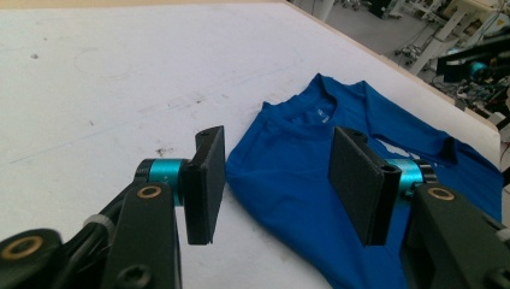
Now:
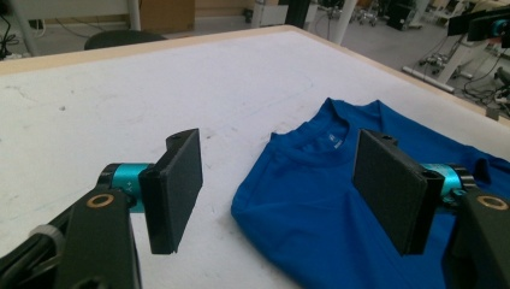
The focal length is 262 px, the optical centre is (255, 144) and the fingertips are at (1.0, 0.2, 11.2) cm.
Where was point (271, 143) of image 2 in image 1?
[263, 113]
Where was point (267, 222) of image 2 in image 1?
[259, 187]
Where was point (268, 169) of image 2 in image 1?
[260, 137]
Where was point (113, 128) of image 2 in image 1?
[95, 83]
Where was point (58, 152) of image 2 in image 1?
[33, 103]
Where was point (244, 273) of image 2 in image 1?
[237, 235]
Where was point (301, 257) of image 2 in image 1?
[291, 221]
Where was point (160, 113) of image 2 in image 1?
[147, 73]
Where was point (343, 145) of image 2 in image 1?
[330, 120]
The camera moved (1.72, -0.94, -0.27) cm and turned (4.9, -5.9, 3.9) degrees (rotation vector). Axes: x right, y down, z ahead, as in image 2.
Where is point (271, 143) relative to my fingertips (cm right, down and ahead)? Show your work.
Same point in image 1: (263, 113)
Lens distortion: small
Without the rotation = (263, 113) rotated by (-4.9, 5.9, -3.9) degrees = (289, 134)
Disparity in x = 289 - 271 = 18 px
Pixels from centre = 289 - 255 = 34 px
Depth = (focal length * move right - pixels from centre * move ahead) / disparity = (262 * 1.72 - 34 * (-0.27)) / 18 = (450.64 - (-9.18)) / 18 = 459.82 / 18 = 25.5 cm
Right of the camera = (x - centre x) * depth / focal length = (271 - 255) * 25.5 / 262 = 1.6 cm
Down from the camera = (y - centre y) * depth / focal length = (143 - 144) * 25.5 / 262 = -0.1 cm
Offset = (right, down, depth) - fingertips = (1.6, -0.1, 25.5) - (1.0, 0.2, 11.2) = (0.6, -0.3, 14.3) cm
Is that point where the fingertips would close? no
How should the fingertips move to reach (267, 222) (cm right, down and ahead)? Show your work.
Same point in image 1: (259, 187)
Lens distortion: small
Without the rotation = (259, 187) rotated by (-4.9, 5.9, -3.9) degrees = (290, 209)
Disparity in x = 290 - 267 = 23 px
Pixels from centre = 290 - 255 = 35 px
Depth = (focal length * move right - pixels from centre * move ahead) / disparity = (262 * 1.72 - 35 * (-0.27)) / 23 = (450.64 - (-9.45)) / 23 = 460.09 / 23 = 20.0 cm
Right of the camera = (x - centre x) * depth / focal length = (267 - 255) * 20.0 / 262 = 0.9 cm
Down from the camera = (y - centre y) * depth / focal length = (222 - 144) * 20.0 / 262 = 6.0 cm
Offset = (right, down, depth) - fingertips = (0.9, 6.0, 20.0) - (1.0, 0.2, 11.2) = (-0.1, 5.8, 8.8) cm
Is that point where the fingertips would close? no
